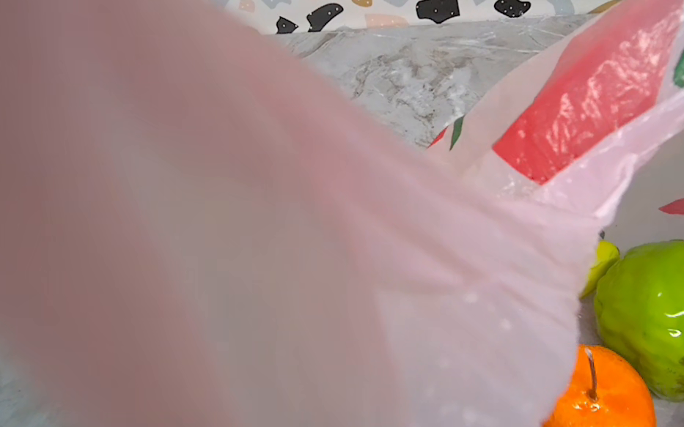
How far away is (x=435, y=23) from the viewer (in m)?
0.632

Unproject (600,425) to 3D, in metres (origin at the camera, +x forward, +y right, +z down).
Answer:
(0.221, 0.120, 0.091)

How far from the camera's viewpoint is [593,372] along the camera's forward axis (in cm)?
23.1

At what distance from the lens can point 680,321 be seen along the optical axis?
0.736 ft

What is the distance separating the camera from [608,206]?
74 millimetres

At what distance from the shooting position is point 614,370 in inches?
9.13

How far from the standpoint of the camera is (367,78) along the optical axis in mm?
518

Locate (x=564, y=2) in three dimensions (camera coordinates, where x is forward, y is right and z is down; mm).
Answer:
(610, 300, -266)

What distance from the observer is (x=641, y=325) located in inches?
9.28

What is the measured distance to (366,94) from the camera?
1.634 feet

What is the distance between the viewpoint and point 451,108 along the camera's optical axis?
46.8 cm

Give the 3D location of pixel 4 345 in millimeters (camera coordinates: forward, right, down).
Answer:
(345, -207, 74)
